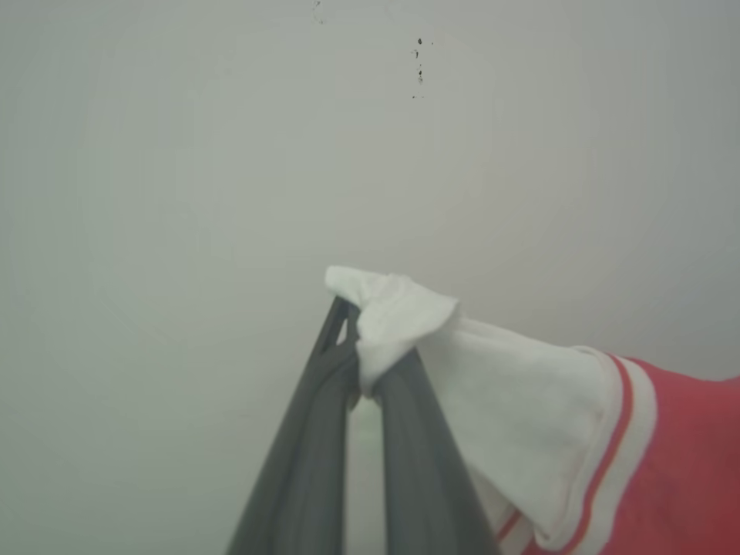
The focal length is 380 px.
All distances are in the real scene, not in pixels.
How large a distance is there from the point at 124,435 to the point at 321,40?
475 millimetres

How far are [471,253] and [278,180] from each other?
0.203 meters

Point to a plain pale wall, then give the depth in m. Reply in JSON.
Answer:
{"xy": [200, 155], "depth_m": 0.377}

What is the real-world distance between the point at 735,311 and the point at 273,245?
1.806 ft

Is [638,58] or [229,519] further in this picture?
[229,519]

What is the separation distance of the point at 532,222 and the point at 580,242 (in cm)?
6.1

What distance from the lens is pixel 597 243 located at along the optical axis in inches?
15.29

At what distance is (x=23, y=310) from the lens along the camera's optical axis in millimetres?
366

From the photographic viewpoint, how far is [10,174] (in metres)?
0.347

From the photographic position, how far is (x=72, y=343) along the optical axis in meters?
0.381

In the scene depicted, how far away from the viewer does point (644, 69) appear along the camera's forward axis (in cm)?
39.8

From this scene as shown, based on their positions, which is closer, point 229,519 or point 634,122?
point 634,122

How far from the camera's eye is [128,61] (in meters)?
0.365

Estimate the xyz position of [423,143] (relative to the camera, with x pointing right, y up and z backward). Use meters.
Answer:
(0.052, 0.132, -0.364)

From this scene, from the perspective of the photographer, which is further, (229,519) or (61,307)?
(229,519)

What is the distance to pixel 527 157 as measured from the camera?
0.368 m

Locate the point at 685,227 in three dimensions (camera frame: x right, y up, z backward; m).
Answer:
(0.347, 0.055, -0.392)

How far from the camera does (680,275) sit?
1.344 ft
